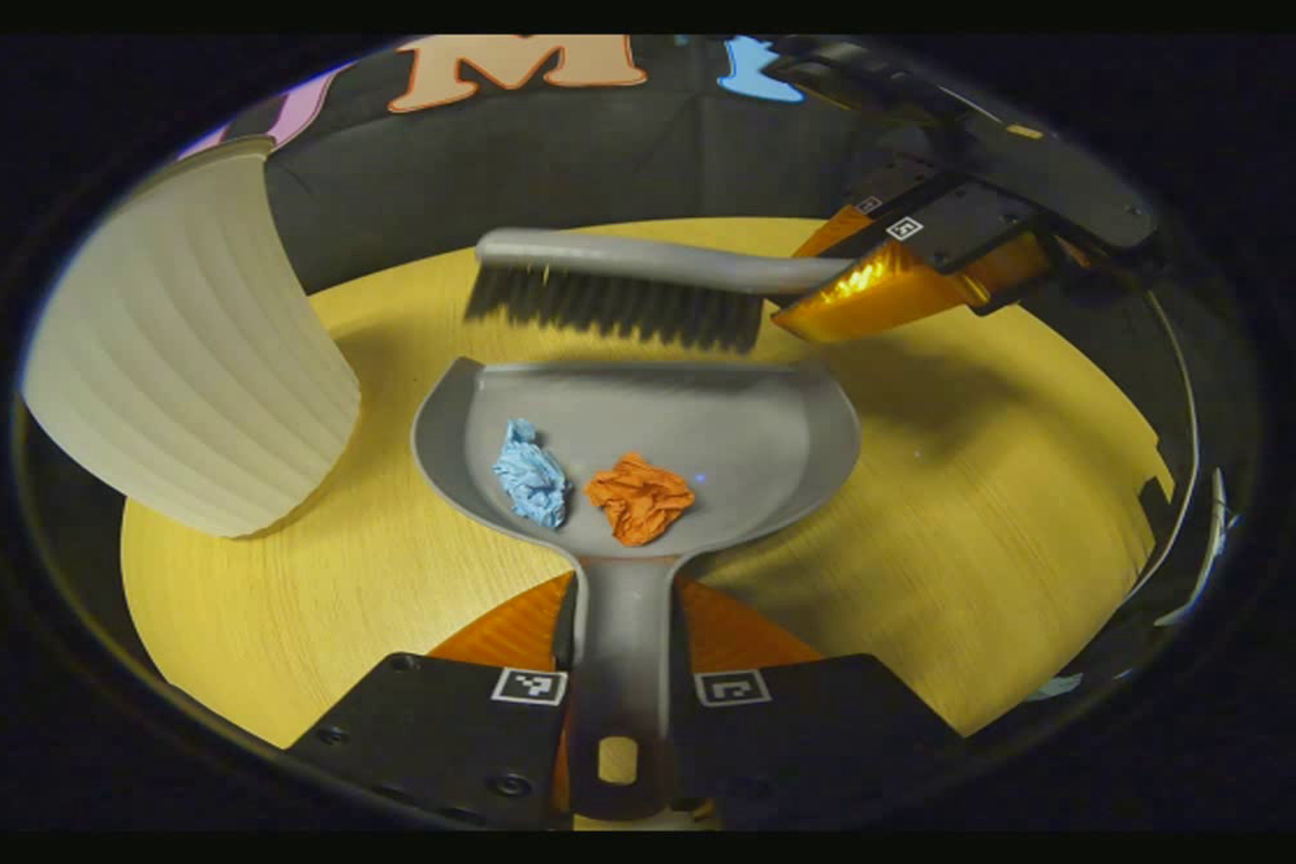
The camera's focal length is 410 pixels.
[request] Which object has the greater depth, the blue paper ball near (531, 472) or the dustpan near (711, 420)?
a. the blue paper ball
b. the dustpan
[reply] b
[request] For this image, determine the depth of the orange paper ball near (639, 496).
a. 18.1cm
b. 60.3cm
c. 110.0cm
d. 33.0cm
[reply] a
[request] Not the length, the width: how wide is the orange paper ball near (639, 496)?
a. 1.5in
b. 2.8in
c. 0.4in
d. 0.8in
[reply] a
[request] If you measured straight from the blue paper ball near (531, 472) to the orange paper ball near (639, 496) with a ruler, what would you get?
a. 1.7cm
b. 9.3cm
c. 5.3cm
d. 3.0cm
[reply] c
